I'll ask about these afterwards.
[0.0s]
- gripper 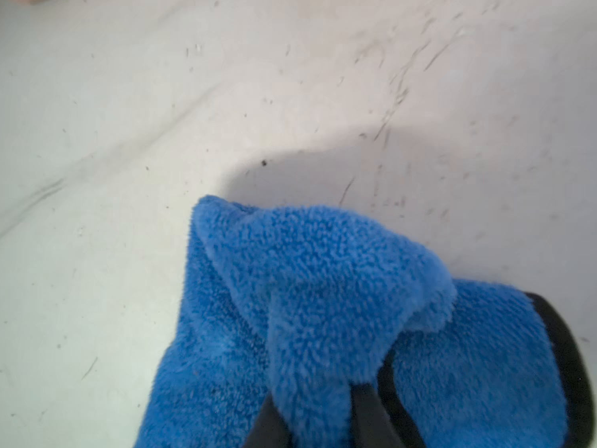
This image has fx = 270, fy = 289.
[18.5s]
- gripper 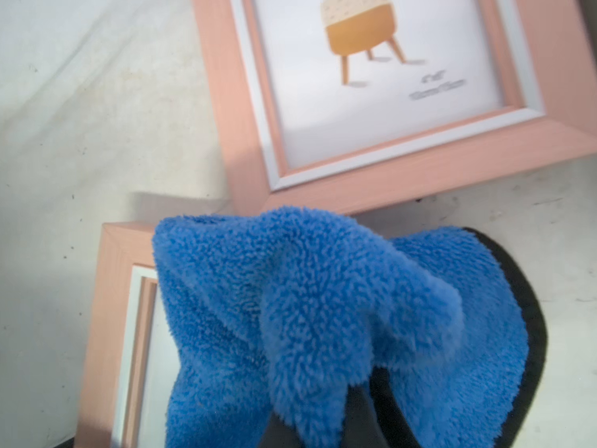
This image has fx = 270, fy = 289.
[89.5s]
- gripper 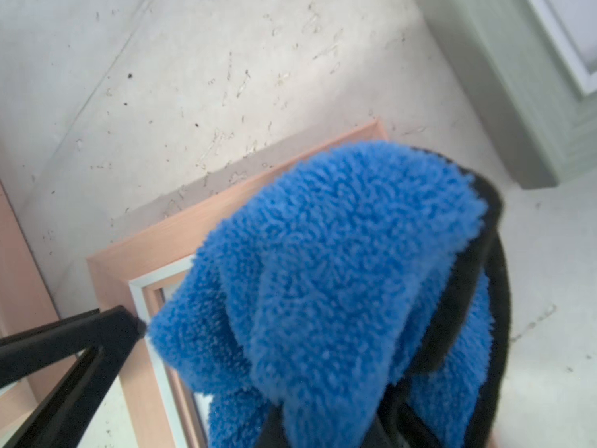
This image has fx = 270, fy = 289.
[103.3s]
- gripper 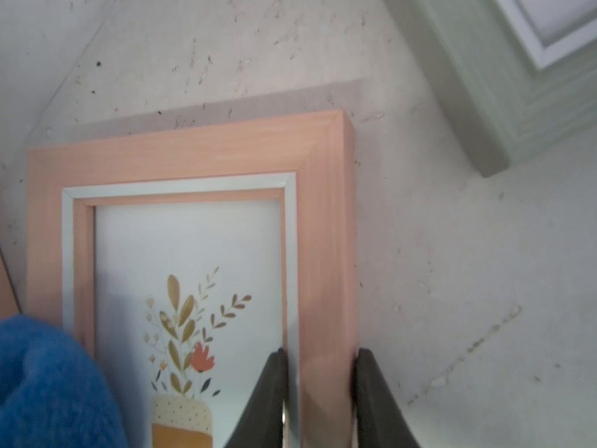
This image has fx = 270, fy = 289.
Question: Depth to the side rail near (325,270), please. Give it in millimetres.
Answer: 98

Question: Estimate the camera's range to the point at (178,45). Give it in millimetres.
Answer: 124

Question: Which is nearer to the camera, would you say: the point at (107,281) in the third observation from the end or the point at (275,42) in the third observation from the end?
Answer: point at (275,42) in the third observation from the end

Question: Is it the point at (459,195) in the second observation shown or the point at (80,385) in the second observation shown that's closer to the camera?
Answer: point at (459,195) in the second observation shown

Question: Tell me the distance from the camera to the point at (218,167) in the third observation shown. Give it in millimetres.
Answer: 129

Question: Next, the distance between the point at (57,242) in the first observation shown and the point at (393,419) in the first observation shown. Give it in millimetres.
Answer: 184

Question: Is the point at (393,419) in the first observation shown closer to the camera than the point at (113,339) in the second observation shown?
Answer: Yes

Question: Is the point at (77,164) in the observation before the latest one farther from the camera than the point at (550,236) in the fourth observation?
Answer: Yes

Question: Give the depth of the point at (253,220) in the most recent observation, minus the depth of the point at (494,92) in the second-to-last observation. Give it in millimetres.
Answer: 35

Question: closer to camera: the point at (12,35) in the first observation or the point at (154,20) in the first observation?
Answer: point at (154,20) in the first observation

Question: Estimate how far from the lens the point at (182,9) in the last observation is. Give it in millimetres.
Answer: 124

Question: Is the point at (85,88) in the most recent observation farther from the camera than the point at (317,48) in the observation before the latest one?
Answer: Yes

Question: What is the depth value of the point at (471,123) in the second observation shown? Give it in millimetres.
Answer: 97

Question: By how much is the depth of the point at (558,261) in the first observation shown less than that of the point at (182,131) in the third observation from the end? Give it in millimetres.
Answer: 50

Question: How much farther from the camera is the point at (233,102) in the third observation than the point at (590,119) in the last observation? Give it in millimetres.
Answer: 63

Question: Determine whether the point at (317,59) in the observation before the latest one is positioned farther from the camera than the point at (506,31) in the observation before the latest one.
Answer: Yes

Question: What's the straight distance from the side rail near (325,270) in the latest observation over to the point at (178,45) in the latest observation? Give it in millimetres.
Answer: 115

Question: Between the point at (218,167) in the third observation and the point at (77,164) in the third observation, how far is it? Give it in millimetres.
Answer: 92

